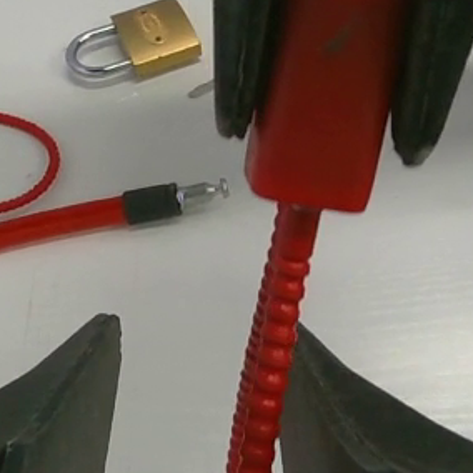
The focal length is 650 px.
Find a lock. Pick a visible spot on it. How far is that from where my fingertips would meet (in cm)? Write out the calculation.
Where the fingertips would meet: at (193, 327), depth ≈ 14.9 cm
Lock: at (155, 34), depth ≈ 36.2 cm
Ahead = object depth − fingertip depth = 36.2 − 14.9 = 21.3 cm
Right of the fingertips ≈ -2.6 cm
Down from the fingertips ≈ -13.7 cm
Distance = √(ahead² + right² + down²) = √(21.3² + (-2.6)² + (-13.7)²) = 25.5 cm
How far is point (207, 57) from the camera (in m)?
0.367
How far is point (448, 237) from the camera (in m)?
0.289
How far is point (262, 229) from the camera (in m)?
0.300
